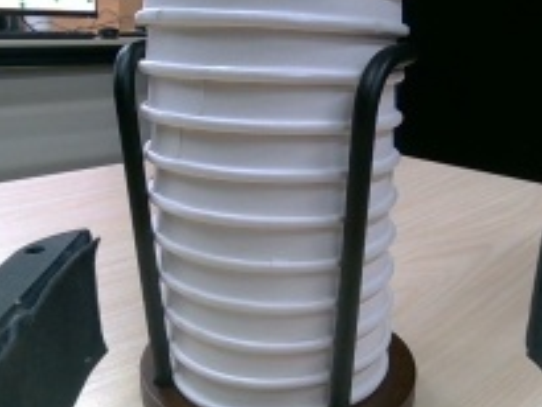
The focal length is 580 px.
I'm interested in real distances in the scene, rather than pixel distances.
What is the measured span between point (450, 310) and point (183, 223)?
17.2cm

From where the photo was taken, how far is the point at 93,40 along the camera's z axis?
1518mm

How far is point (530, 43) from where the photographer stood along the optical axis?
832mm

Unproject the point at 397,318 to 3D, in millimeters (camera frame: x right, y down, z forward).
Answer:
(63, 57, 283)

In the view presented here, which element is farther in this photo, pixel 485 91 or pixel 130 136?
pixel 485 91

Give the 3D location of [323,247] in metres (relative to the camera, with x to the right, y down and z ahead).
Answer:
(0.016, 0.013, 0.171)

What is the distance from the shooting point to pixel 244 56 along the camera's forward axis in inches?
6.14

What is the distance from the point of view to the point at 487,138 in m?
0.897

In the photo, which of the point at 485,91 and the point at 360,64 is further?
the point at 485,91

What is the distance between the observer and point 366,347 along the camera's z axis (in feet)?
0.630

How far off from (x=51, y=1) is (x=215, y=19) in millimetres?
1782

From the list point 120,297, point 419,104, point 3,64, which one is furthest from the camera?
point 3,64

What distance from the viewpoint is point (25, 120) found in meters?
1.478

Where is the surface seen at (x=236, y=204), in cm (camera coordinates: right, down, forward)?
(-1.0, 0.0, 16.7)

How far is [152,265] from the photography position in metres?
0.193

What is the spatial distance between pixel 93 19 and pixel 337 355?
1.903 metres

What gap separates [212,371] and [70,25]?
6.213 feet

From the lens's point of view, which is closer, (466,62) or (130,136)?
(130,136)

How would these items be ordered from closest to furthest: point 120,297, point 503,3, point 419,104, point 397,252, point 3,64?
1. point 120,297
2. point 397,252
3. point 503,3
4. point 419,104
5. point 3,64

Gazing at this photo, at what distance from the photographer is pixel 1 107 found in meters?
1.430

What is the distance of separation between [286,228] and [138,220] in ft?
0.177

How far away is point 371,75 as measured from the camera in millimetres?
158

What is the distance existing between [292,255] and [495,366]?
128mm
